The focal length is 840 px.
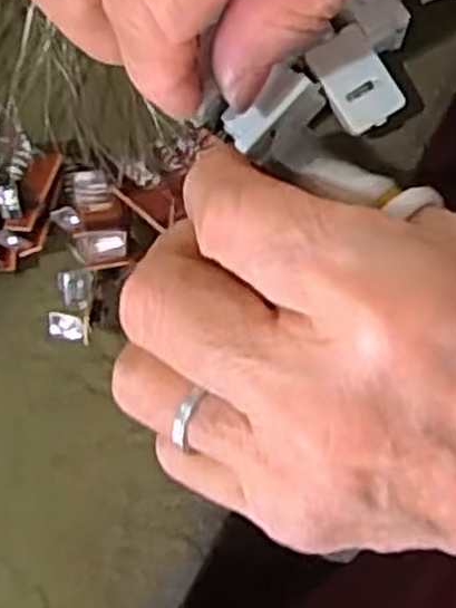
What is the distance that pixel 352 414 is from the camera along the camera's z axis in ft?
0.485

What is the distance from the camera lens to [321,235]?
5.93 inches

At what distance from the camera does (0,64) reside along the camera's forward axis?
9.68 inches

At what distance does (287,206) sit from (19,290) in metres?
0.104

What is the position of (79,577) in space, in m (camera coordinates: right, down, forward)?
(-0.037, 0.069, 0.222)

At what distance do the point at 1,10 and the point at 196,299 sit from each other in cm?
13.1

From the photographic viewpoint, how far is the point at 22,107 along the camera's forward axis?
0.236 meters

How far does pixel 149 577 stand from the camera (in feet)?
0.722

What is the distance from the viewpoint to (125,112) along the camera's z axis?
24.0 cm

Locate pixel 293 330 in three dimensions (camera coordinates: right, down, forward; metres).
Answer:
(0.012, 0.005, 0.154)

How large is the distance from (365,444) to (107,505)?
9.6 centimetres

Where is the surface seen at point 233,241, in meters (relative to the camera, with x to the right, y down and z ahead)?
(0.001, -0.012, 0.163)

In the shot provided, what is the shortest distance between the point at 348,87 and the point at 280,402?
0.341 ft

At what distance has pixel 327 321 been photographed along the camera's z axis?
0.487 ft

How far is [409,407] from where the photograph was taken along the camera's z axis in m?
0.148

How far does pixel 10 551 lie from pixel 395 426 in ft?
0.396

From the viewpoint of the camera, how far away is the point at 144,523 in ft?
0.732
